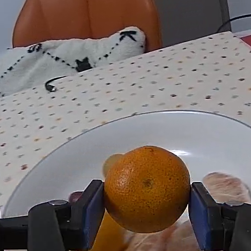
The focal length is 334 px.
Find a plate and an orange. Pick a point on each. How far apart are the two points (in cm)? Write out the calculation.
Plate: at (228, 135), depth: about 26.6 cm
Orange: at (147, 189), depth: about 12.9 cm
Gap across the image: about 6.6 cm
Depth gap = 26.6 - 12.9 = 13.7 cm
Distance = sqrt(gap across the image^2 + depth gap^2) = sqrt(6.6^2 + 13.7^2) = 15.2 cm
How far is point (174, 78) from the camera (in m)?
0.463
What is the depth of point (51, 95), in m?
0.515
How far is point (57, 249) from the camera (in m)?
0.069
